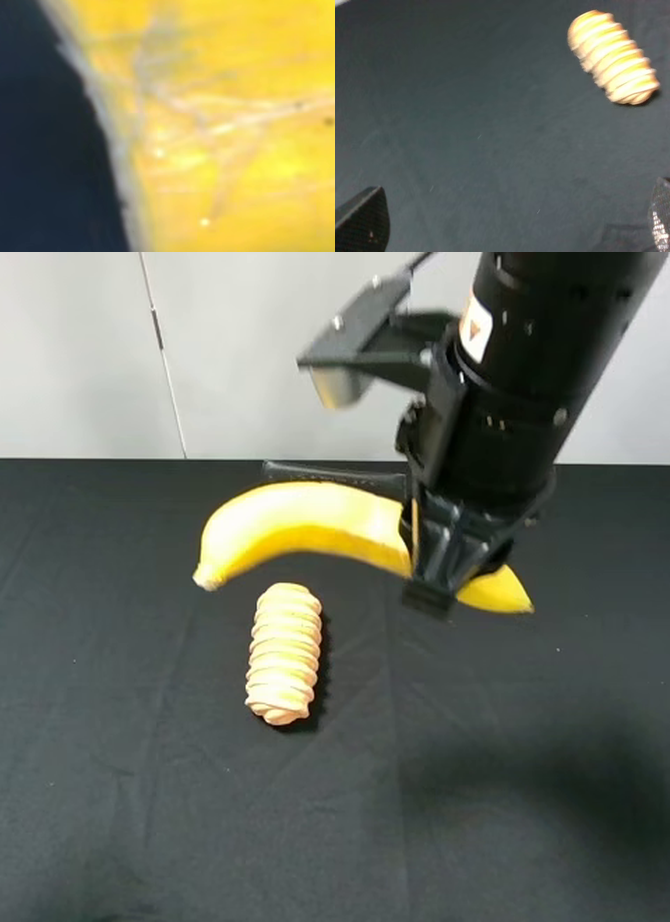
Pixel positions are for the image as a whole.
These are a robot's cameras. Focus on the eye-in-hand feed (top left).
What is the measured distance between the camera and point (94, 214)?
33.1cm

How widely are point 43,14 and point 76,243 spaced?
0.101 metres

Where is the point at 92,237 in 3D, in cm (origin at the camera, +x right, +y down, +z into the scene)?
(-3.3, 4.9, 33.4)

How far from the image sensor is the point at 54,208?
1.089 ft

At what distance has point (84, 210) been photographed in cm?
33.1

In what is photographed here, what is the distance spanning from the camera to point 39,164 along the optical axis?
12.87 inches

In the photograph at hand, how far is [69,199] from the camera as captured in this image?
0.330 m

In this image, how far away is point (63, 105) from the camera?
318mm

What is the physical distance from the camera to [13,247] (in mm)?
337

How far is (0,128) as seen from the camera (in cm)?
32.2

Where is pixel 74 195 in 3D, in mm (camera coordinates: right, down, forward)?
(-40, 30, 330)
